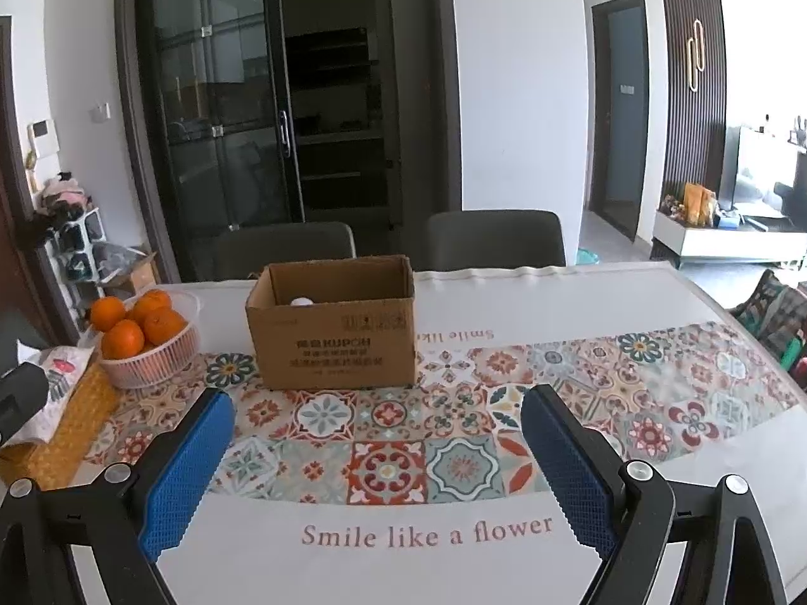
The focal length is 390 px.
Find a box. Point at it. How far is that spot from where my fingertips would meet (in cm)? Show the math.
Where the fingertips would meet: at (379, 389), depth ~ 12.9 cm
Box: at (354, 338), depth ~ 53.1 cm
Forward = object depth - fingertip depth = 53.1 - 12.9 = 40.2 cm
Right of the fingertips ~ -3.0 cm
Down from the fingertips ~ 4.1 cm
Distance = sqrt(forward**2 + right**2 + down**2) = sqrt(40.2**2 + (-3.0)**2 + 4.1**2) = 40.5 cm
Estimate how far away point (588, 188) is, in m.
3.602
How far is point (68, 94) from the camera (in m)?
1.430
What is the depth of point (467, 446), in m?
0.463
